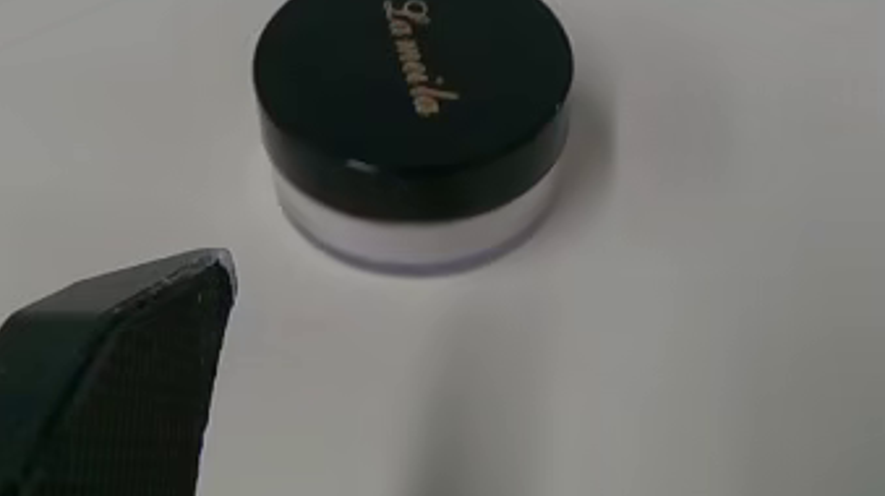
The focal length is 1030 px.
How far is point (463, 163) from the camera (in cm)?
16.0
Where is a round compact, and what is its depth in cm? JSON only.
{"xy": [413, 82], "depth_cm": 17.0}
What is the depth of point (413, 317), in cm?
17.5
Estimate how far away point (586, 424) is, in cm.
16.3
